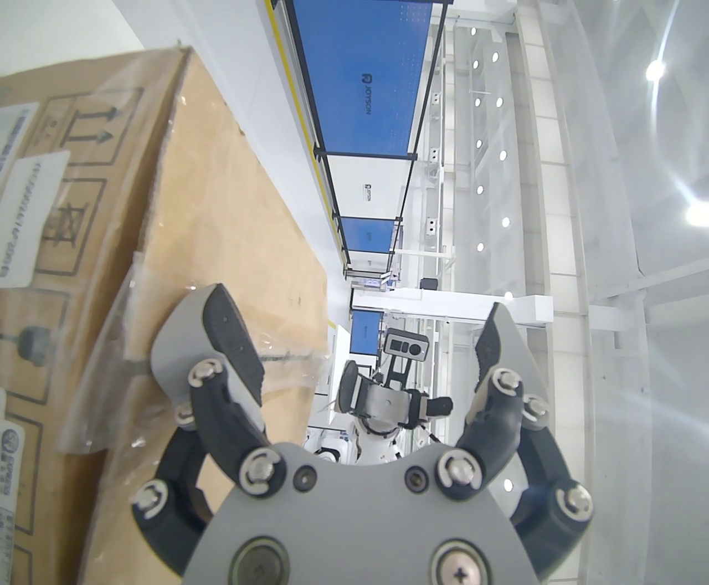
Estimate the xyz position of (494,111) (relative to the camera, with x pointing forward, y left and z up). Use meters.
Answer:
(8.798, -4.589, 6.270)

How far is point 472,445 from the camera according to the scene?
6.7 centimetres

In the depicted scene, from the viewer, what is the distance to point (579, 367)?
241.02 inches

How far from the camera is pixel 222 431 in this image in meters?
0.071

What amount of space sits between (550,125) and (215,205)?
33.175ft

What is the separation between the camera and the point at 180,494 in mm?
68

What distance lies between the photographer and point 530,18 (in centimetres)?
760.3

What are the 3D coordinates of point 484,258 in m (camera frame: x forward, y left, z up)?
(9.213, -4.302, 1.207)

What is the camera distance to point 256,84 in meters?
1.637

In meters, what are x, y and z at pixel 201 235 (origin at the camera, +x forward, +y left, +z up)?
(0.115, 0.071, 0.026)

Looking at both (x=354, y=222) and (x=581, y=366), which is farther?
(x=581, y=366)

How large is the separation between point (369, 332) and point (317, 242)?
5.156 metres

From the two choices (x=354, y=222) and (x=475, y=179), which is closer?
(x=354, y=222)

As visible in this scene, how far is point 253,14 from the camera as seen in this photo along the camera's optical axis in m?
1.453

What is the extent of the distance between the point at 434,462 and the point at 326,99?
9.964 feet

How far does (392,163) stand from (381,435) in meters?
3.326

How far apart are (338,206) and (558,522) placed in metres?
4.490

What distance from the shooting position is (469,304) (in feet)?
25.140

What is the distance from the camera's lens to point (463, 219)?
30.289ft

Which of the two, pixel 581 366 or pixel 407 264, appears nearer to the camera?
pixel 581 366

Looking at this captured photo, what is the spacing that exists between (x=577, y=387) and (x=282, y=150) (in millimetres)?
7757

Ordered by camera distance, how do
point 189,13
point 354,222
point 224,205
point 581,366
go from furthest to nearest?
point 581,366 → point 354,222 → point 189,13 → point 224,205

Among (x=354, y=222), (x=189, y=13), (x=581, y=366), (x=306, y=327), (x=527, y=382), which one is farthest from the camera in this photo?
(x=581, y=366)
